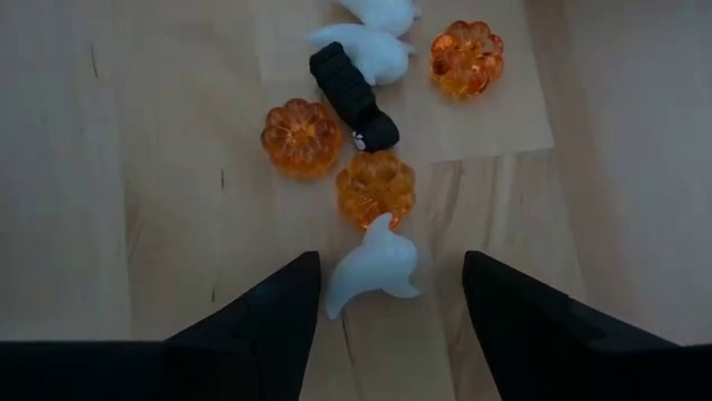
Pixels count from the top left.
[INFO] the orange translucent pumpkin bead at pixel 376,186 real width: 1 in
[INFO] the small white glossy ghost-shaped toy at pixel 373,267 → the orange translucent pumpkin bead at pixel 376,186 length: 1 in
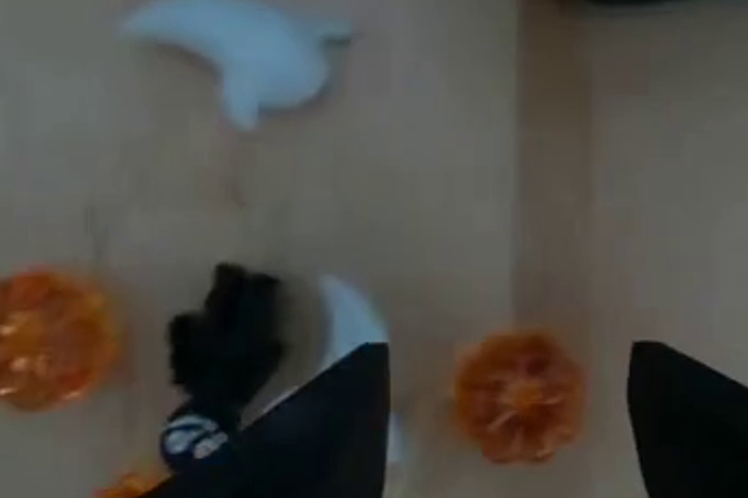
[INFO] the orange pumpkin at pixel 518,395 real width: 1 in
[INFO] the orange pumpkin at pixel 518,395 → the white ghost at pixel 242,49 length: 3 in
